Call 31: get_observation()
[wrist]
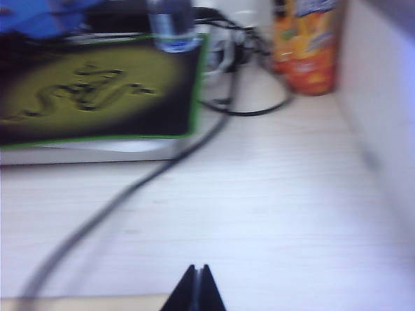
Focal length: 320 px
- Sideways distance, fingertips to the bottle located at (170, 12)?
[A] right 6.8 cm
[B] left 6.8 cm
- B
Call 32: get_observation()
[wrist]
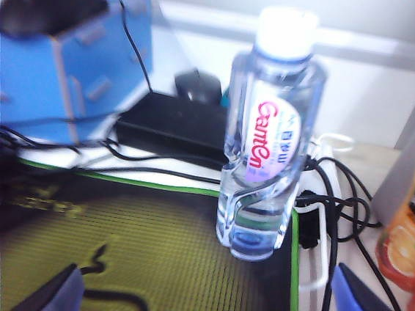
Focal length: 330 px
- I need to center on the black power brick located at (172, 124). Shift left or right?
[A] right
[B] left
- B
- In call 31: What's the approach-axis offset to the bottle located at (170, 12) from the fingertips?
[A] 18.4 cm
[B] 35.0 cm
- B
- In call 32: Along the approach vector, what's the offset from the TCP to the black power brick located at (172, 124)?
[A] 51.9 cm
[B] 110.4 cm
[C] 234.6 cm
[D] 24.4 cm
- D
